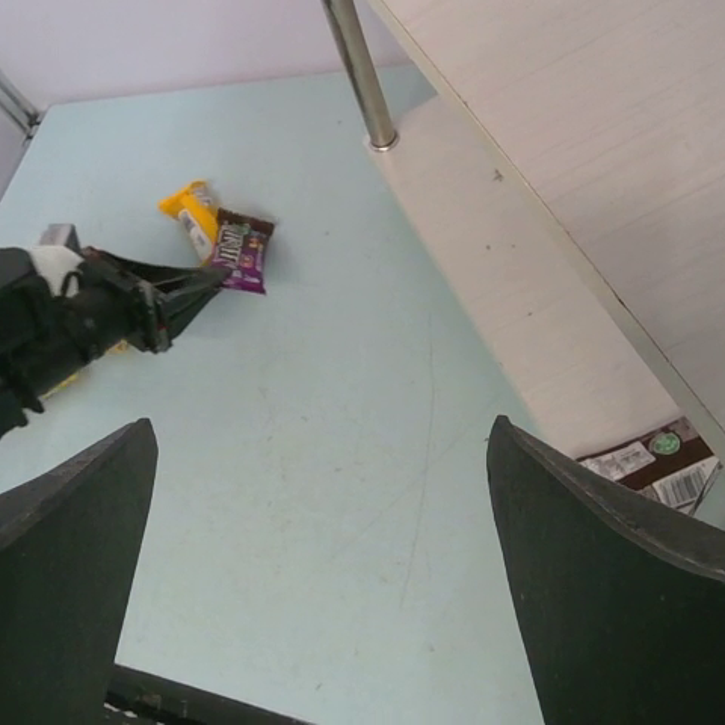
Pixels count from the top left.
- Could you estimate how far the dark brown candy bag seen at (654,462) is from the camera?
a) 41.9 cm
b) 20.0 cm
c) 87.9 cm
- a) 41.9 cm
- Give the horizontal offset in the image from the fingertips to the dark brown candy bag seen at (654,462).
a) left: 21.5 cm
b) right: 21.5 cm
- b) right: 21.5 cm
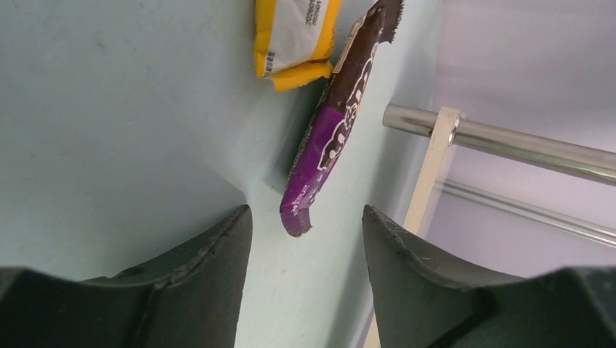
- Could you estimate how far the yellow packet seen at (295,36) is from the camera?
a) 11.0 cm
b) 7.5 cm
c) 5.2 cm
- a) 11.0 cm
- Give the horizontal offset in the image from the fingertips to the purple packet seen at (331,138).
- right: 1.3 cm
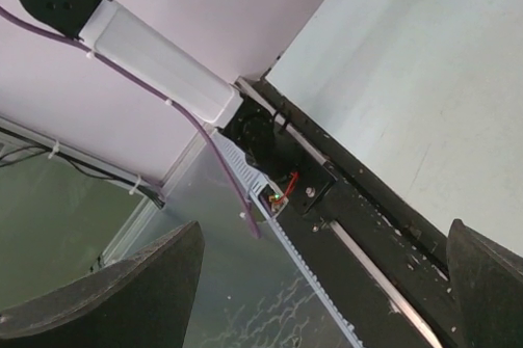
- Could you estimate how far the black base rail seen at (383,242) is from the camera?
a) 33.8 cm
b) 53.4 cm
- b) 53.4 cm
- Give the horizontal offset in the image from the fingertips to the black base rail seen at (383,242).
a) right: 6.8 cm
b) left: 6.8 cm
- a) right: 6.8 cm
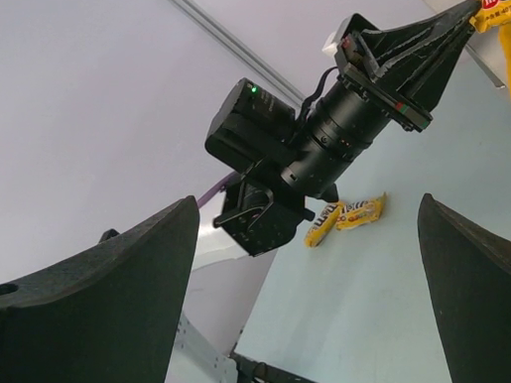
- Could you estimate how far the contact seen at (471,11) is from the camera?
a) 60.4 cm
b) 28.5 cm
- b) 28.5 cm
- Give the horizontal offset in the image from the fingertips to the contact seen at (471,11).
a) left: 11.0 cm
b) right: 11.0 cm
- b) right: 11.0 cm
